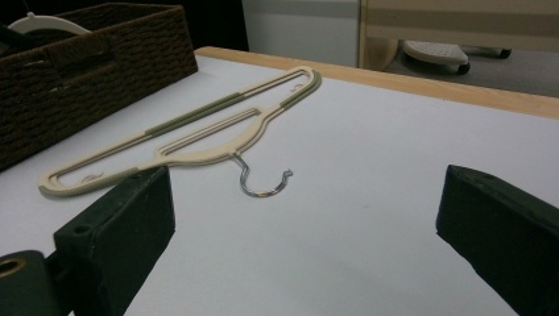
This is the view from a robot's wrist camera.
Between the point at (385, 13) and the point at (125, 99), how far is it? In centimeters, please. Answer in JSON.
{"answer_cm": 128.0}
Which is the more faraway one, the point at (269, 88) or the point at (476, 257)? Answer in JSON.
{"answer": "point at (269, 88)"}
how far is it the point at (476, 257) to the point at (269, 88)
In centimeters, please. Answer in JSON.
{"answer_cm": 41.2}
